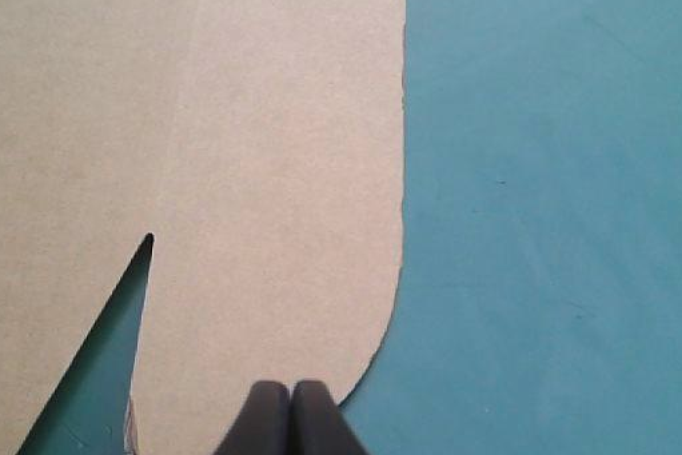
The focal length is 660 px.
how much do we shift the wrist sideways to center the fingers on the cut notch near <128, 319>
Left 59 mm
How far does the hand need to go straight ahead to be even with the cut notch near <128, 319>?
~121 mm
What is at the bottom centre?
dark gripper fingertips
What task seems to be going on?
handling a cut cardboard sheet
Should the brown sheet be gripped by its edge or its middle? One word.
edge
